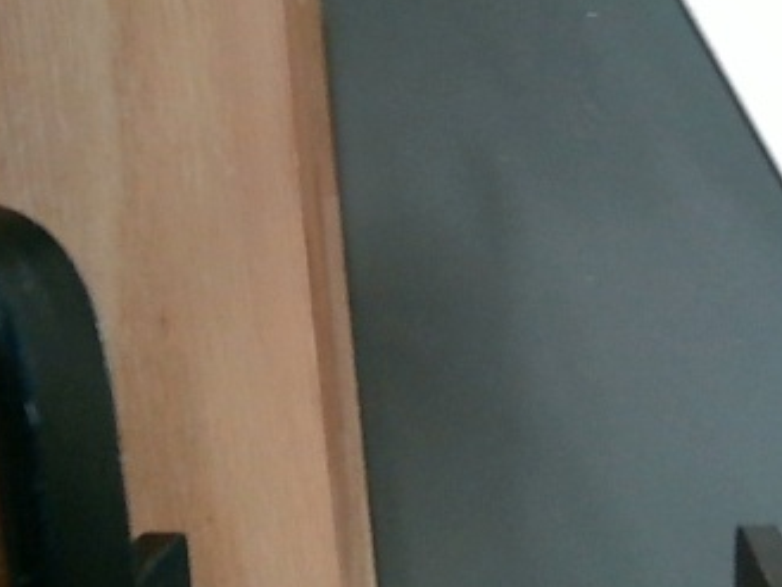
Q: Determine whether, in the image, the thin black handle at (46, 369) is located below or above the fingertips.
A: above
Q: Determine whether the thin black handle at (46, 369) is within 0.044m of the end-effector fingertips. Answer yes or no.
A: no
